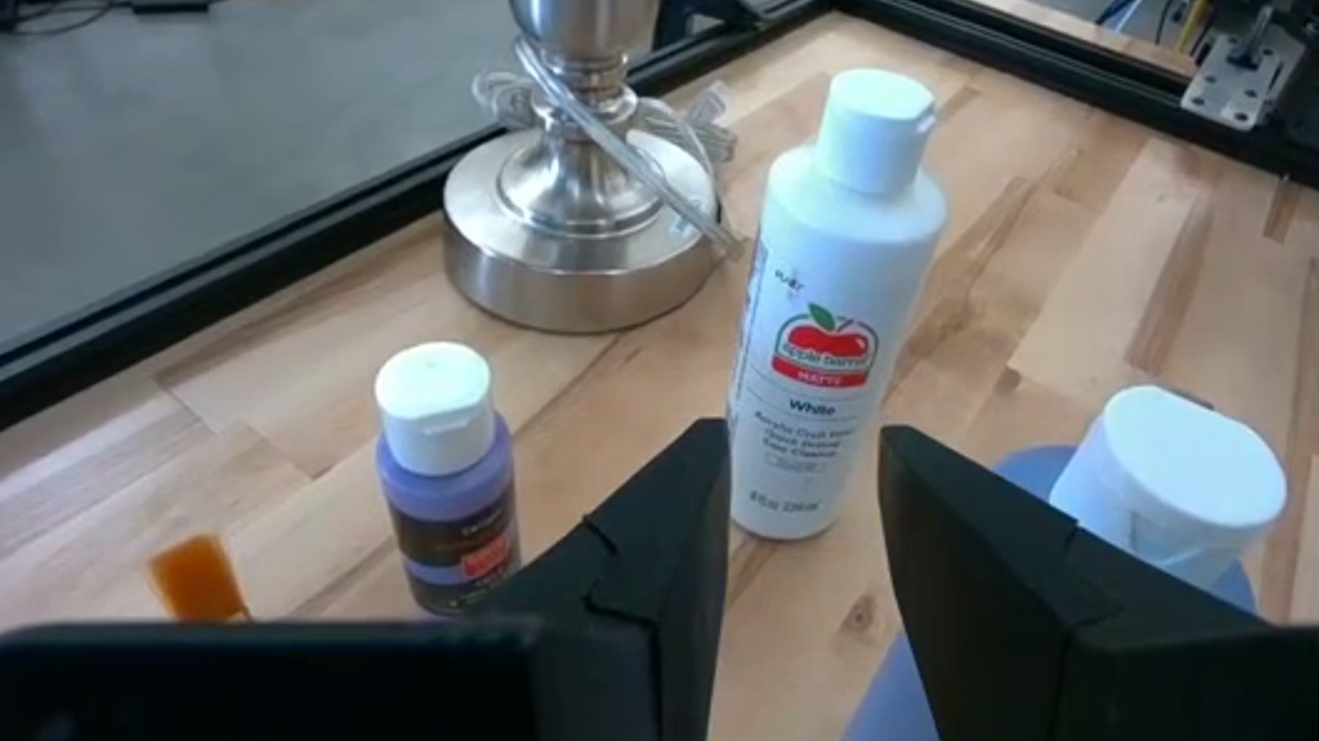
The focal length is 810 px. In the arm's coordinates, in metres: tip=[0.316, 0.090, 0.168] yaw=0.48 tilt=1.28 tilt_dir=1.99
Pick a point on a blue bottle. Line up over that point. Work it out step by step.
Blue bottle: pixel (1165, 512)
Spot straight below the gripper: below the image
Error right in the image ≈ 0.052 m
Error up in the image ≈ -0.002 m
Image right, in the arm's axes = (cos(yaw), sin(yaw)) = (cos(0.48), sin(0.48)) = (0.887, 0.462)
Image up, in the arm's axes = (-sin(yaw), cos(yaw)) = (-0.462, 0.887)
Move = error right × image right + error up × image up = 0.052 × (0.887, 0.462) + (-0.002) × (-0.462, 0.887) = (0.047, 0.022) m
New position = tip + move = (0.316, 0.090) + (0.047, 0.022) = (0.363, 0.112) m
Length of the move = √(0.047² + 0.022²) = 0.052 m
Already lined up (within 0.02 m)? 0.052 ≥ 0.02, so no
